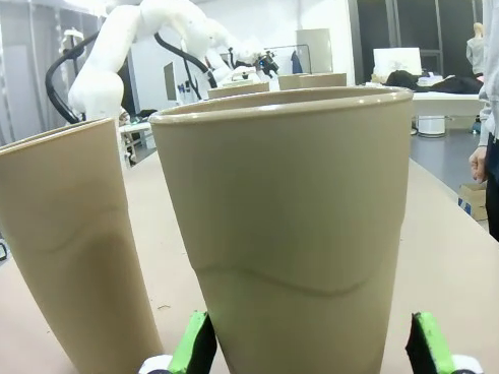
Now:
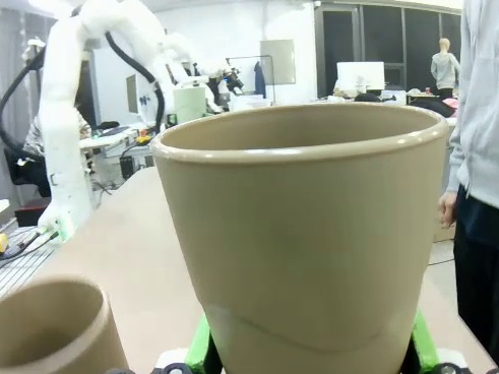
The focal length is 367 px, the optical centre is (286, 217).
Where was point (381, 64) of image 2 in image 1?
[417, 50]
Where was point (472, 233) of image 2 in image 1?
out of view
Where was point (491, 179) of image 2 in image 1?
out of view
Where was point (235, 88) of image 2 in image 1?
[270, 72]
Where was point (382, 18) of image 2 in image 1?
[416, 5]
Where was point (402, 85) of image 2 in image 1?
[439, 72]
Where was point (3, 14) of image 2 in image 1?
[38, 10]
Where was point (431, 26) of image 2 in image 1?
[465, 12]
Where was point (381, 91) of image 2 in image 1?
[418, 77]
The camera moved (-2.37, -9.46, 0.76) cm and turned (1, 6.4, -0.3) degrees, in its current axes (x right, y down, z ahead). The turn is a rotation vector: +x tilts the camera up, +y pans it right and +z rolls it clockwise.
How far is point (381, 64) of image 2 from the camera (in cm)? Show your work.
In image 1: (417, 50)
Lens distortion: too large to triangulate
Estimated depth ~ 507.4 cm
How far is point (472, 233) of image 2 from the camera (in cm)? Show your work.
In image 1: out of view, so can't triangulate
Estimated depth ~ 70.1 cm
